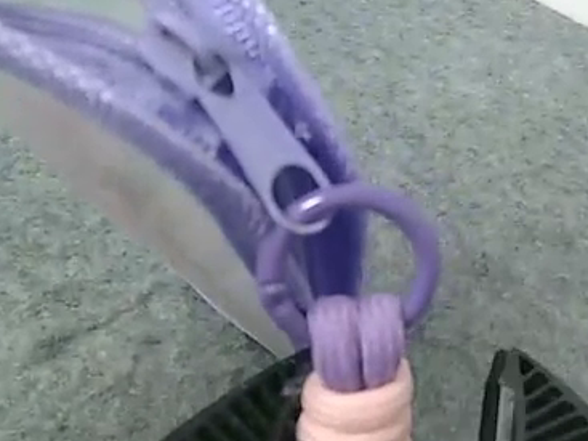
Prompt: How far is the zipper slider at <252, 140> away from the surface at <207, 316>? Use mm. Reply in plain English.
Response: Roughly 181 millimeters.

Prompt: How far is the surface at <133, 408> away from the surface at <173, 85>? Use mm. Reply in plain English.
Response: Roughly 172 millimeters.

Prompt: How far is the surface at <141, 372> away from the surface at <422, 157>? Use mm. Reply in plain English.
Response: Roughly 165 millimeters.

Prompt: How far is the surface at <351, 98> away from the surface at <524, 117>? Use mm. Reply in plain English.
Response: Roughly 92 millimeters.

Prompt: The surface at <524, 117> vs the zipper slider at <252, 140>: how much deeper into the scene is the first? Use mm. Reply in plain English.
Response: The surface at <524, 117> sits 263 millimeters further back.

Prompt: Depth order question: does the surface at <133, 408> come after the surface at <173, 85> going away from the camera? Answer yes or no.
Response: yes

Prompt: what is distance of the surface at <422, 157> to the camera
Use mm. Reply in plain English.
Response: That's 347 millimeters.

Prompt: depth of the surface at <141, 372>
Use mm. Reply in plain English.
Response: 264 millimeters from the camera.

